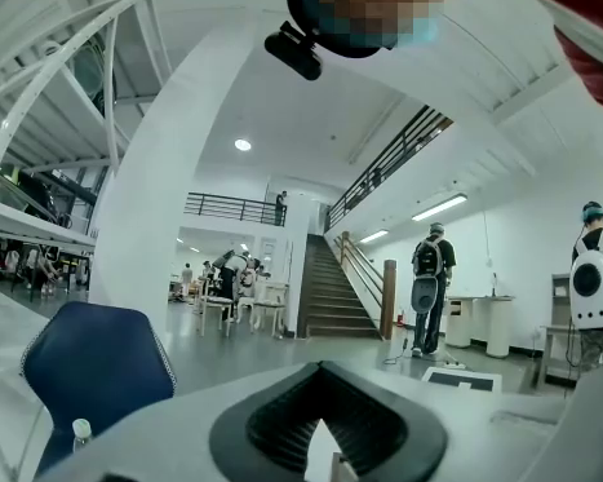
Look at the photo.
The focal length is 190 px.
Prompt: How far is point column 493, row 255 from me, looking through this camera, in m? Roughly is fine.
Response: 2.3 m

Prompt: What is the distance between the camera and point column 484, row 194, in m? Roughly is fine.
Response: 2.5 m

Prompt: Give an estimate of the distance between point column 470, row 262 and point column 155, row 259. Answer in m. Roughly is fine.
Response: 4.0 m

Prompt: Distance of point column 190, row 132 from the lens, in m? Roughly is fine.
Response: 0.8 m

Prompt: How do point column 462, row 215 and point column 155, row 259 compare, which is closer to the camera?
Response: point column 155, row 259

